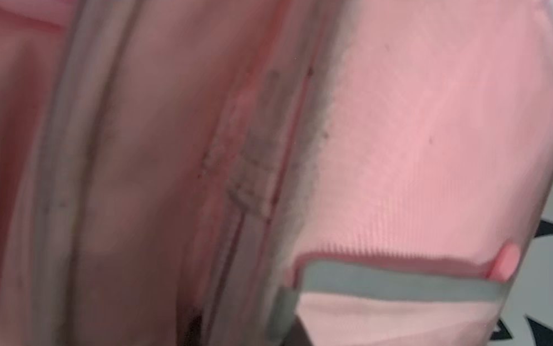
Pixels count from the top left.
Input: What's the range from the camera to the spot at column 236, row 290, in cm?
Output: 8.1
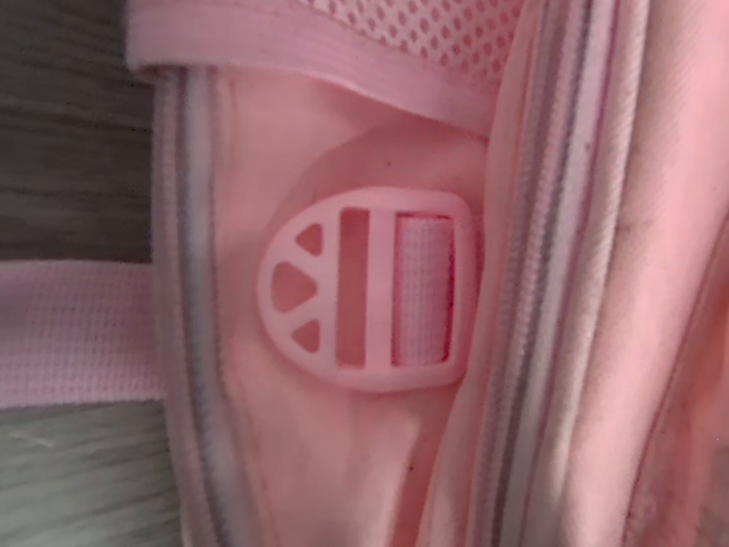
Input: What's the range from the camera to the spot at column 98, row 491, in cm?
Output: 13.0
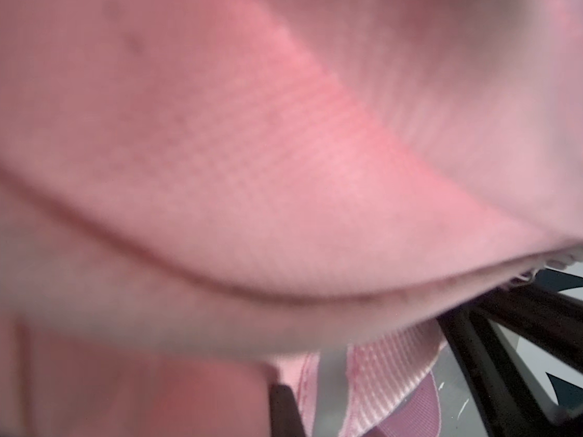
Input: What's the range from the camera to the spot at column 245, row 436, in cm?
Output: 7.5
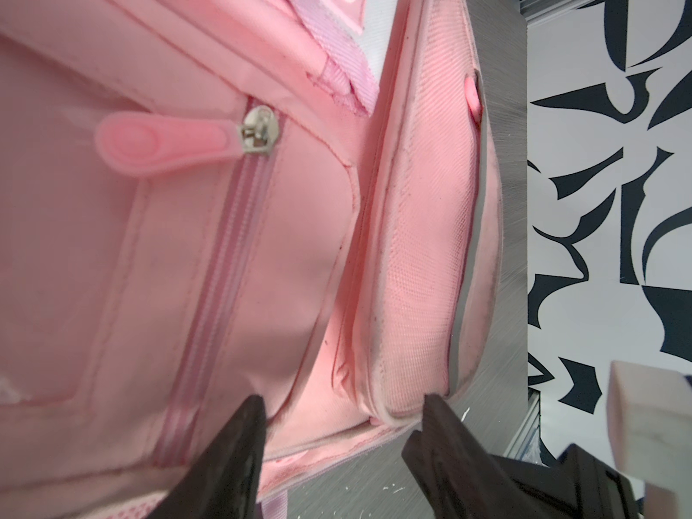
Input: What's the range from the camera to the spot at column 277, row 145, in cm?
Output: 8.7
